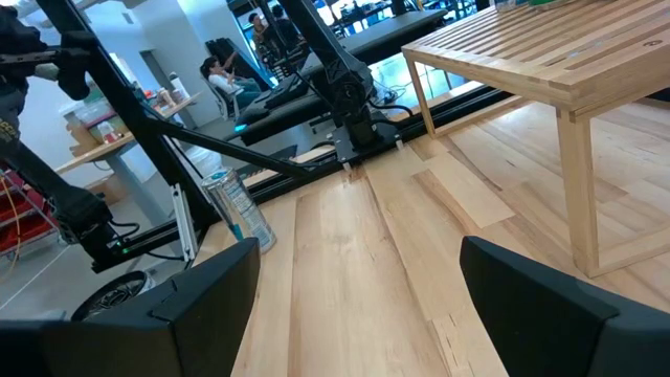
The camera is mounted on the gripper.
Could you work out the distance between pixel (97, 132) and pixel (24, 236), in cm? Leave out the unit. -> 242.5
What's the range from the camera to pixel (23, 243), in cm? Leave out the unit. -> 371.2
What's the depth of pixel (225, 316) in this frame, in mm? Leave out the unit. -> 81
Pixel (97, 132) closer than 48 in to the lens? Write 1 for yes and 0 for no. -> 0
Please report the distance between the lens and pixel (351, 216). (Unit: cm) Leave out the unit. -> 50.1
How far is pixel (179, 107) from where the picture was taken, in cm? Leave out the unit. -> 270.2
